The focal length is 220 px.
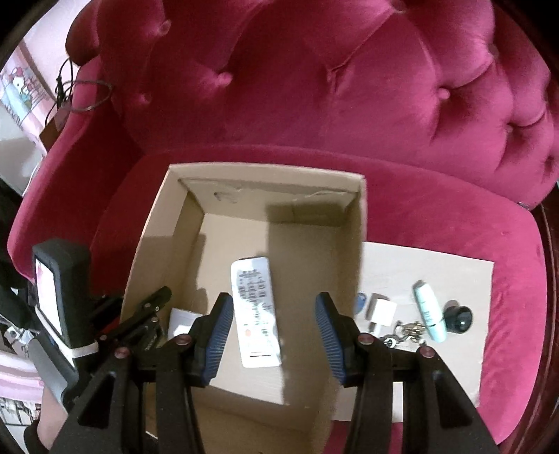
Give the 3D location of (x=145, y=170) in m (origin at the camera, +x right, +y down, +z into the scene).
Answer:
(-0.294, -0.131, 0.403)

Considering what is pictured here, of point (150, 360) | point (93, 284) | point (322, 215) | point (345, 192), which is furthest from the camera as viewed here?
point (93, 284)

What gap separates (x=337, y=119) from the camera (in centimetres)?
30.4

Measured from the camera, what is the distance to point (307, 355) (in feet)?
0.73

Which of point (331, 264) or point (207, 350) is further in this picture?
point (331, 264)

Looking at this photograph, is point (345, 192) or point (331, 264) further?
point (331, 264)

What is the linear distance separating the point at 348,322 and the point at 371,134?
321mm

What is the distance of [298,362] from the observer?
22.1cm

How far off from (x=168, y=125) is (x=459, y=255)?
57.9cm

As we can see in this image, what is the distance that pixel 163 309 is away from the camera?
0.23 metres

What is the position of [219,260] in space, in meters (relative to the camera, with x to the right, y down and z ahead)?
(-0.083, 0.046, 0.287)

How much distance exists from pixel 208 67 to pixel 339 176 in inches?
11.24

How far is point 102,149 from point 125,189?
11.4 centimetres

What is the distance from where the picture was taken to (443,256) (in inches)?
9.49

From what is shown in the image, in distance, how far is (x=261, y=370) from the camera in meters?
0.22

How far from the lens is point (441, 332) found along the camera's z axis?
193mm

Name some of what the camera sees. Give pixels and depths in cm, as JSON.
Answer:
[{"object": "small white card", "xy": [182, 320], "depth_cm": 23.1}, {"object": "pale tube", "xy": [430, 311], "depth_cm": 20.5}, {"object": "box", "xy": [265, 170], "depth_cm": 20.3}, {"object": "remote", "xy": [256, 315], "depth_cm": 23.2}, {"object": "white charger plug", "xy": [381, 311], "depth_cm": 21.5}, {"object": "beige sheet", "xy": [419, 265], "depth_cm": 24.5}]

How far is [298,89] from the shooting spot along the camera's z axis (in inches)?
10.88
